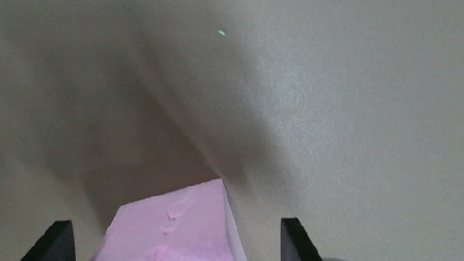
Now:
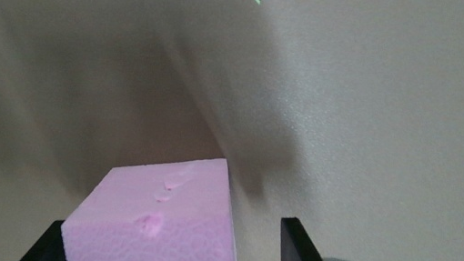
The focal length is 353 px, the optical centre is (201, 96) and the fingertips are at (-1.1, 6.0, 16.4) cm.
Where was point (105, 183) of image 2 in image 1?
[116, 222]
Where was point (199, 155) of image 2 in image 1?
[196, 179]
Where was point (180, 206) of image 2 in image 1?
[184, 234]
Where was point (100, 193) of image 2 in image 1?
[113, 233]
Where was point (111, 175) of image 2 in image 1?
[120, 214]
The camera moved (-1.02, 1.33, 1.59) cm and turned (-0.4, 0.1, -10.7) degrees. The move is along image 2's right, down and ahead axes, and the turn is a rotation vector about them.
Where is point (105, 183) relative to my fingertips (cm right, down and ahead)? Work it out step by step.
Same point in image 1: (116, 222)
Lens distortion: small
Corrected for the turn = (116, 222) rotated by (0.4, -0.1, 10.7) degrees = (94, 201)
Disparity in y = 201 - 183 = 18 px
Pixels from centre = 201 - 96 = 105 px
Depth = (focal length × move down - pixels from centre × move ahead) / disparity = (353 × 1.33 - 105 × 1.59) / 18 = (469.49 - 166.95) / 18 = 302.54 / 18 = 16.8 cm
Right of the camera = (x - centre x) × depth / focal length = (105 - 201) × 16.8 / 353 = -4.6 cm
Down from the camera = (y - centre y) × depth / focal length = (183 - 96) × 16.8 / 353 = 4.1 cm
From the fingertips = (right, down, depth) - fingertips = (-4.6, 4.1, 16.8) - (-1.1, 6.0, 16.4) = (-3.5, -1.9, 0.4) cm
Would the fingertips close on that exact spot? maybe
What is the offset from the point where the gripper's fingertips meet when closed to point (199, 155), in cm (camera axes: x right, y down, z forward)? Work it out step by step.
Same point in image 1: (196, 179)
Lens distortion: small
Corrected for the turn = (196, 179) rotated by (0.4, -0.1, 10.7) degrees = (180, 174)
Disparity in x = 180 - 199 = -19 px
Pixels from centre = 180 - 201 = -21 px
Depth = (focal length × move right - pixels from centre × move ahead) / disparity = (353 × (-1.02) - (-21) × 1.59) / (-19) = (-360.06 - (-33.39)) / (-19) = -326.67 / (-19) = 17.2 cm
Right of the camera = (x - centre x) × depth / focal length = (199 - 201) × 17.2 / 353 = -0.1 cm
Down from the camera = (y - centre y) × depth / focal length = (155 - 96) × 17.2 / 353 = 2.9 cm
From the fingertips = (right, down, depth) - fingertips = (-0.1, 2.9, 17.2) - (-1.1, 6.0, 16.4) = (1.0, -3.1, 0.8) cm
Would the fingertips close on that exact spot? no
